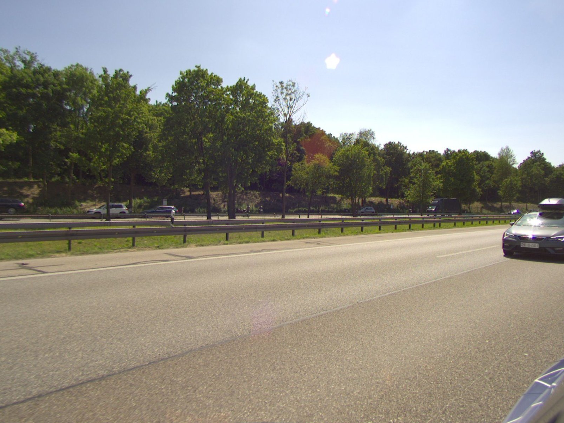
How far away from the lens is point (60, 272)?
7.50 metres

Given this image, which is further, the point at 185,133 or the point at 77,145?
the point at 185,133

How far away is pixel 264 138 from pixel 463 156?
40.9 m

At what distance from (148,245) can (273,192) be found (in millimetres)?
60603

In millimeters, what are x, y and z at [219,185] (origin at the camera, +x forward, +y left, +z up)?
(31306, 5620, 2215)

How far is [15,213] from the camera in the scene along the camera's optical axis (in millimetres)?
31459

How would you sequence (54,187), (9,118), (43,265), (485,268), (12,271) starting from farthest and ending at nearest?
1. (54,187)
2. (9,118)
3. (485,268)
4. (43,265)
5. (12,271)

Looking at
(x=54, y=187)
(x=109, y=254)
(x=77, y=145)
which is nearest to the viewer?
(x=109, y=254)

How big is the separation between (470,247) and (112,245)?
1387 cm

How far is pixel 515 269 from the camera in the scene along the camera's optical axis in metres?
8.79

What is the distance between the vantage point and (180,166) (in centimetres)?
2828

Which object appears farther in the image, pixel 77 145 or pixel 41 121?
pixel 41 121

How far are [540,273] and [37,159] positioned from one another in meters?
46.3

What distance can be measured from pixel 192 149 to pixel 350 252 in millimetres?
19382

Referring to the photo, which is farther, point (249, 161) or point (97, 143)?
point (249, 161)

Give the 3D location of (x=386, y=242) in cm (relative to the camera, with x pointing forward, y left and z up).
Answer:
(1544, -449, -129)

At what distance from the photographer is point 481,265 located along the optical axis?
9.28m

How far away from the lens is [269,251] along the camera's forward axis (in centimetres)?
1160

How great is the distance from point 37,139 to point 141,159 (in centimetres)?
1183

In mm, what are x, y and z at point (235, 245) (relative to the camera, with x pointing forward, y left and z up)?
(13114, 1753, -1245)

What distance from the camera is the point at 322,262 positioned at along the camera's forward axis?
9.38 meters

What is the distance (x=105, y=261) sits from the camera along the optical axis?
9.10 metres

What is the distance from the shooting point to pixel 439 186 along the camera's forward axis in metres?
49.5
